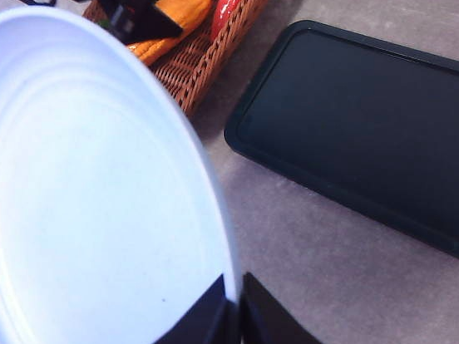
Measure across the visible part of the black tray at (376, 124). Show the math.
Actual size ≈ 16.5 cm
Opposite edges: (352, 207), (424, 52)
Size in pixels = √((424 - 352)² + (207 - 52)²) = 171 px
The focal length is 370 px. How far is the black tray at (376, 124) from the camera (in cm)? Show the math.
Distance = focal length · actual size / size in pixels = 370 · 16.5 / 171 = 35.7 cm
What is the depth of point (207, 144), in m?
0.404
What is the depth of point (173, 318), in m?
0.146
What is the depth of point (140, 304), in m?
0.158
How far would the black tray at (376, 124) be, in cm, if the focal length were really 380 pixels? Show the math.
Distance = focal length · actual size / size in pixels = 380 · 16.5 / 171 = 36.7 cm
